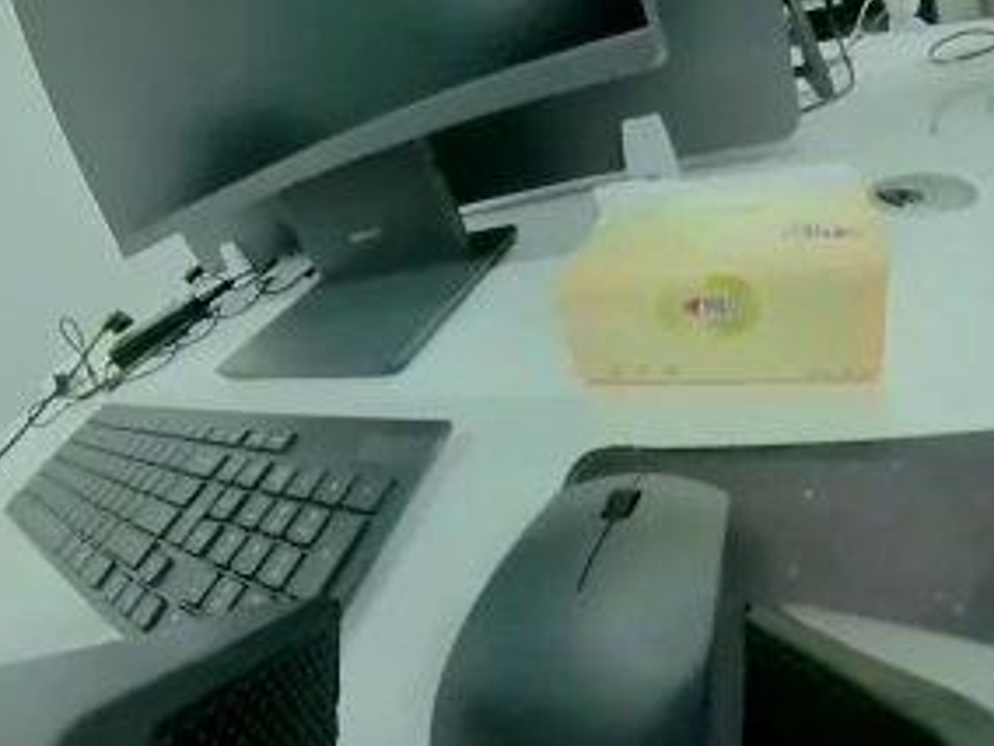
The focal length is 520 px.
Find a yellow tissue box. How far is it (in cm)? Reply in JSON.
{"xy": [705, 281], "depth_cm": 17.6}
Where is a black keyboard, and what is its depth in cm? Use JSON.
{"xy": [176, 516], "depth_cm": 22.4}
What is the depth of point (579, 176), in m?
0.45
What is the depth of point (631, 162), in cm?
41.6
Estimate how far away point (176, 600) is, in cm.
17.8
